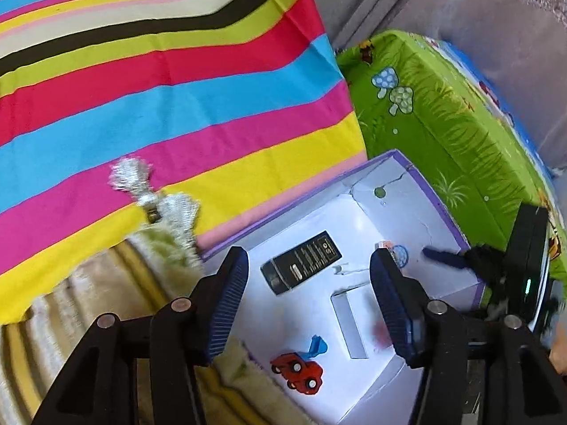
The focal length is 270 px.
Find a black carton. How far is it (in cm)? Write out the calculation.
Location: (301, 267)
Opposite edges: (292, 248), (309, 278)
Span in pixels = sqrt((309 - 292)^2 + (278 - 248)^2) = 34 px
Physical span: about 3.7 cm
Depth = focal length * physical span / span in pixels = 270 * 3.7 / 34 = 29.4 cm
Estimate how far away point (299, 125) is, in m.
0.296
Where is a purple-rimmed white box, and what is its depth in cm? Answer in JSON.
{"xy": [437, 206], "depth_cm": 34.5}
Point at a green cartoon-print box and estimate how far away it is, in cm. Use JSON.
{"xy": [454, 123], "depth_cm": 43.2}
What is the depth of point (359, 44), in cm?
47.7
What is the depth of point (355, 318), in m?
0.284
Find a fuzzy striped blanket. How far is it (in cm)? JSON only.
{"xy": [91, 300], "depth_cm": 8.2}
